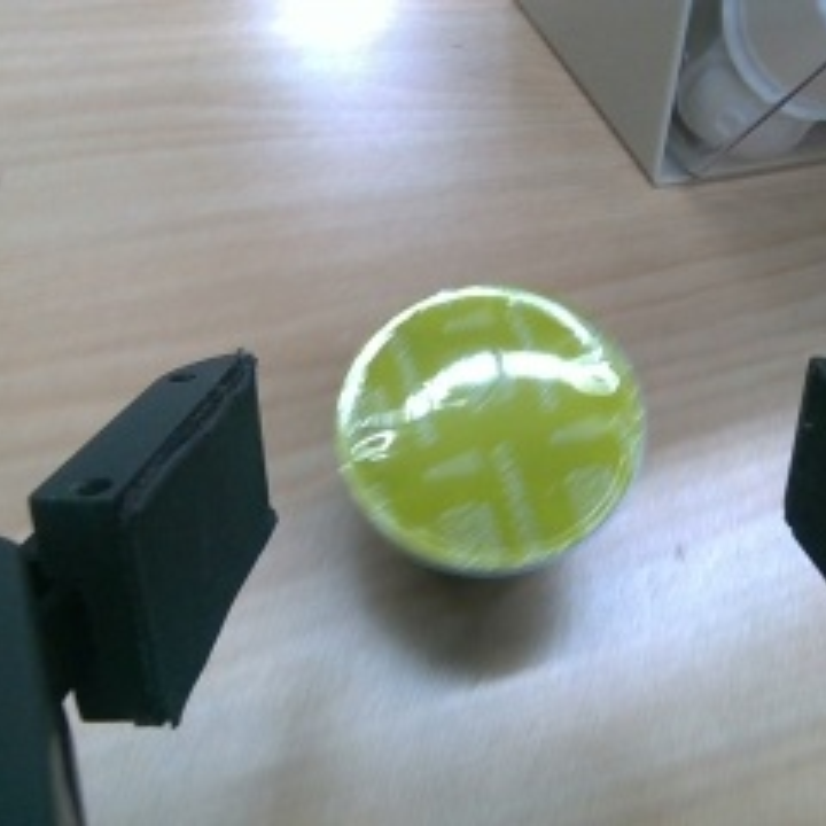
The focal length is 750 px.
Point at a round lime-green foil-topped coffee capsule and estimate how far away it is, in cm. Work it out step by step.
Position in the image: (490, 418)
Opposite edges: (385, 326), (589, 531)
Apparent size = sqrt((589 - 385)^2 + (531 - 326)^2) = 289 px
Physical size ≈ 5.1 cm
Distance = focal length * physical size / apparent size = 750 * 5.1 / 289 = 13.2 cm
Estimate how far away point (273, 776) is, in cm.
12.7
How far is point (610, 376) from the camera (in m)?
0.13
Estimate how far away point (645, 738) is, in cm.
13.6
